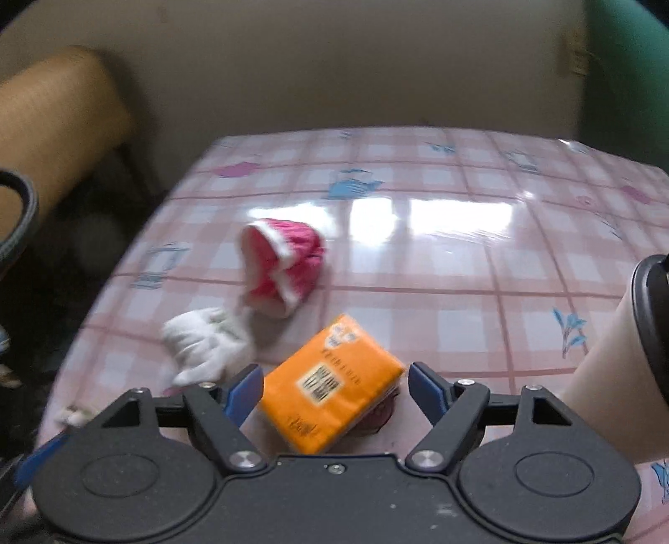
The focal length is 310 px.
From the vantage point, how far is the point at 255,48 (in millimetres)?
682

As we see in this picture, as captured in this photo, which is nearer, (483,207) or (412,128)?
(483,207)

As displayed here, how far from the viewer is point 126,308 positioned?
0.727 ft

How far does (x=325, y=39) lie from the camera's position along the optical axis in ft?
2.20

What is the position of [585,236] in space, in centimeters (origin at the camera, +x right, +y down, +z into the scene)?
(23.6, -5.6, 22.3)

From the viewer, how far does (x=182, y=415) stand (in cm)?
7.9

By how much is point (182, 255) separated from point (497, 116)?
1.04m

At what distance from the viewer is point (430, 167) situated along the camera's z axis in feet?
1.00

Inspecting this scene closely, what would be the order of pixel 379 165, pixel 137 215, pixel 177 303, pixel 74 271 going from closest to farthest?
pixel 177 303, pixel 379 165, pixel 74 271, pixel 137 215

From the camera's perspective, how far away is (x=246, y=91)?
0.79 metres

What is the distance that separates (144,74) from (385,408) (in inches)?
45.97

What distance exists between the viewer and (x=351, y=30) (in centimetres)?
64.5

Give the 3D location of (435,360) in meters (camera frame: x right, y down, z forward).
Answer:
(0.058, 0.038, 0.175)

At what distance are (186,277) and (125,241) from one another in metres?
1.04

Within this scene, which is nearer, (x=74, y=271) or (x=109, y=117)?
(x=109, y=117)

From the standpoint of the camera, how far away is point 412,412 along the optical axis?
0.16m

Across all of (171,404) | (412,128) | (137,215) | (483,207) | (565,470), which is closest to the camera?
(565,470)

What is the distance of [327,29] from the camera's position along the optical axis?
0.64m

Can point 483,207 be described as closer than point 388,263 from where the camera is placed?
No

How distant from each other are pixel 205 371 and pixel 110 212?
138.0 centimetres

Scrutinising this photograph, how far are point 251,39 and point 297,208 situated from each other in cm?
80.0

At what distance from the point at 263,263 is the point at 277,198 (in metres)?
0.15

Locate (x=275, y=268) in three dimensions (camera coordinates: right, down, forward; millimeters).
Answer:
(-34, -15, 171)
